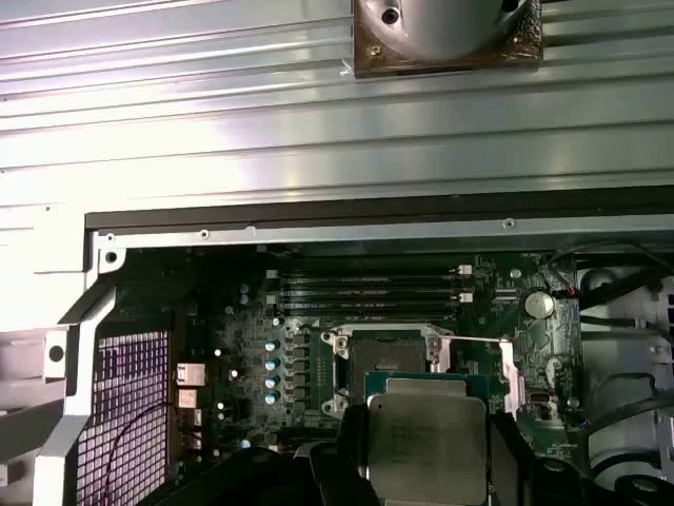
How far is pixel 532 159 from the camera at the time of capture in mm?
340

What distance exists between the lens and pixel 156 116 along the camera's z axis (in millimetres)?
402

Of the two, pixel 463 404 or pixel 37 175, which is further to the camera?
pixel 37 175

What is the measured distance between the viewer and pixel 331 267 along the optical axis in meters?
0.337

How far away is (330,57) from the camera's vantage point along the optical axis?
0.378 m

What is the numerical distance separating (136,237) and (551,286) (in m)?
0.282

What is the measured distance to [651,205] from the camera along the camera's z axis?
0.545 ft

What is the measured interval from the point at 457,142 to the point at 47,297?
31.0 centimetres

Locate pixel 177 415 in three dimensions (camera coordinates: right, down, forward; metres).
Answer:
(-0.123, 0.121, 0.325)

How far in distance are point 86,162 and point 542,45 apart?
430 millimetres

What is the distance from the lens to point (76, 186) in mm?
409

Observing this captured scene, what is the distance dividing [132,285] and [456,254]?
22.7 centimetres

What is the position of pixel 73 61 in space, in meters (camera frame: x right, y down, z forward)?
(-0.271, -0.206, 0.427)

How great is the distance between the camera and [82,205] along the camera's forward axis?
1.330 ft

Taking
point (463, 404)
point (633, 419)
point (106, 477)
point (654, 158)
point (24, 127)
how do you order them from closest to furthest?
1. point (463, 404)
2. point (106, 477)
3. point (633, 419)
4. point (654, 158)
5. point (24, 127)

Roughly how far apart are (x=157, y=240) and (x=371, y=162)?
21.3 centimetres

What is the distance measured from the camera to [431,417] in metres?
0.145

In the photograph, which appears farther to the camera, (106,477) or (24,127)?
(24,127)

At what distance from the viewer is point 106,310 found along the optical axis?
0.717ft

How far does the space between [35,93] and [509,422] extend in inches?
20.64

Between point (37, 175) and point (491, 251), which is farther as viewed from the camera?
point (37, 175)

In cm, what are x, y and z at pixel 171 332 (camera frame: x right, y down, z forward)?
(-12.6, 5.5, 31.9)

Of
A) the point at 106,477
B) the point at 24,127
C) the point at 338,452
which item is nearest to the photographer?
the point at 338,452
